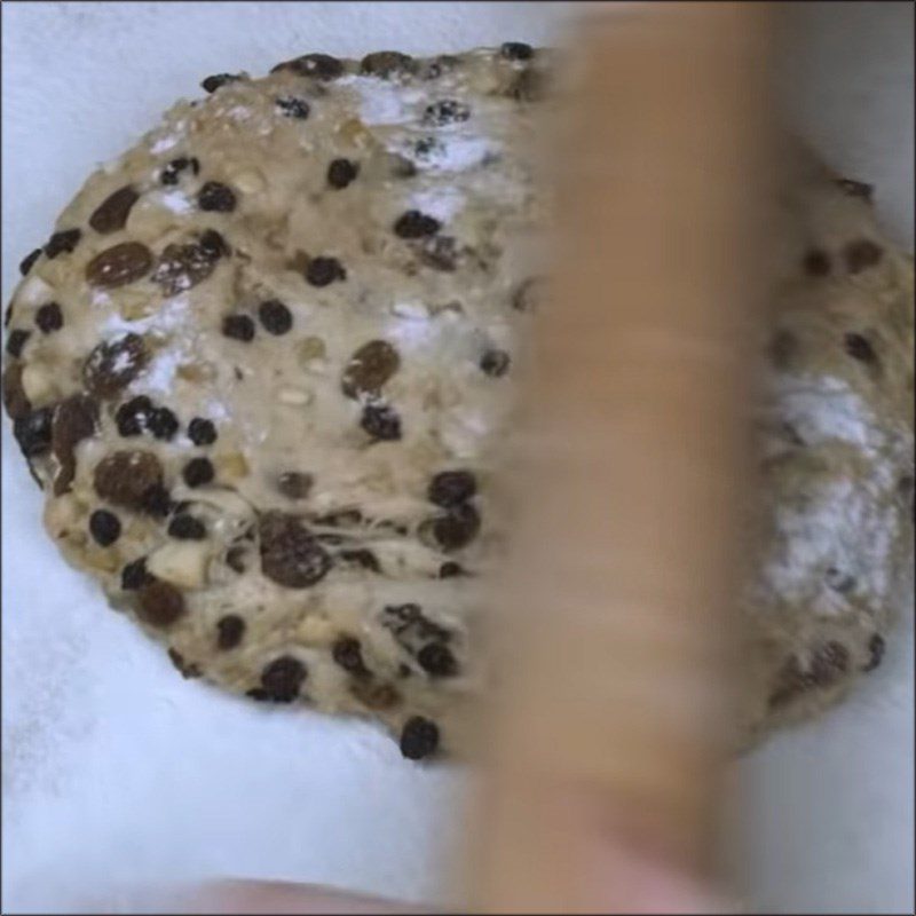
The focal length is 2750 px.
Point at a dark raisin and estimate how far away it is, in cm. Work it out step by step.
Location: (71, 435)
Opposite edges: (56, 495), (81, 394)
Span in the image = sqrt((81 - 56)^2 + (495 - 394)^2) = 104 px
Actual span ≈ 1.8 cm
Depth = focal length * actual span / span in the image = 2750 * 1.8 / 104 = 47.6 cm
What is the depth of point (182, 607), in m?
0.466
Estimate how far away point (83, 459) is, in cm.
47.4
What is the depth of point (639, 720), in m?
0.351
